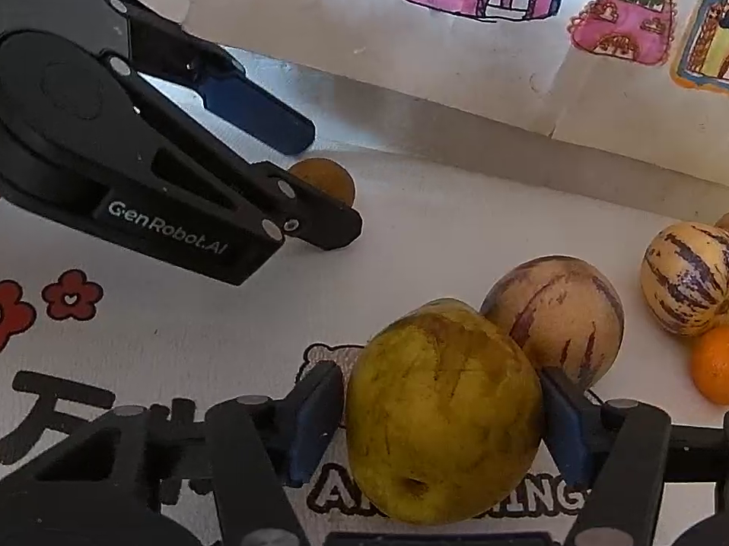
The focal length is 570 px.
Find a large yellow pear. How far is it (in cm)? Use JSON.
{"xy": [441, 396], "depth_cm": 11.3}
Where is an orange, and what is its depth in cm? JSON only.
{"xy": [725, 358], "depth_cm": 20.4}
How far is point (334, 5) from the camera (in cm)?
21.2
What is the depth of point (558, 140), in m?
0.267
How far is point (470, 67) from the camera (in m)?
0.235
